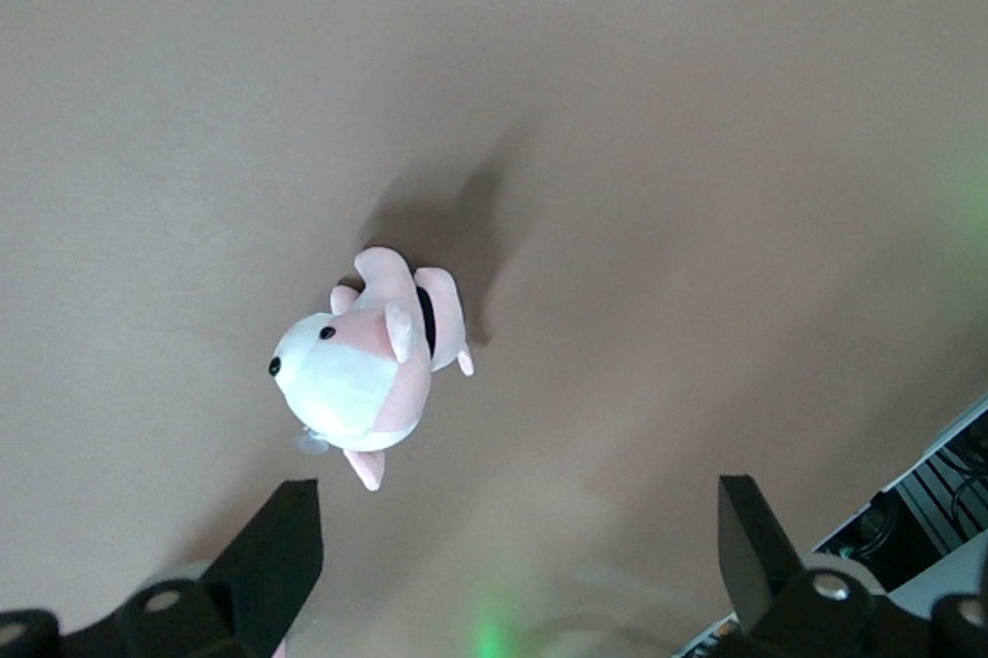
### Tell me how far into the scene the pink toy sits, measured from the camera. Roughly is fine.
46 centimeters.

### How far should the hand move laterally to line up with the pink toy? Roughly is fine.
Left 13 centimeters.

